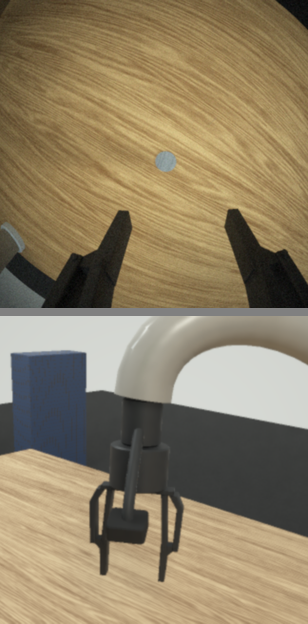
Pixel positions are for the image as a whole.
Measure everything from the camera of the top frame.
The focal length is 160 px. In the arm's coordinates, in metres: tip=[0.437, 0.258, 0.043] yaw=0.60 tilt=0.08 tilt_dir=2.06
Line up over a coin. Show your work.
Coin: pixel (165, 161)
Going straight down, the gripper lands at: (176, 179)
Error right in the image: about -0.012 m
Error up in the image: about 0.024 m
Image right, in the arm's axes = (cos(yaw), sin(yaw)) = (cos(0.60), sin(0.60)) = (0.825, 0.565)
Image up, in the arm's axes = (-sin(yaw), cos(yaw)) = (-0.565, 0.825)
Move = error right * image right + error up * image up = -0.012 * (0.825, 0.565) + 0.024 * (-0.565, 0.825) = (-0.023, 0.013) m
Target = tip + move = (0.437, 0.258) + (-0.023, 0.013) = (0.414, 0.271) m
Distance to move = sqrt((-0.023)^2 + 0.013^2) = 0.026 m
Lined up before the move (within 0.02 m)? 0.026 >= 0.02, so no
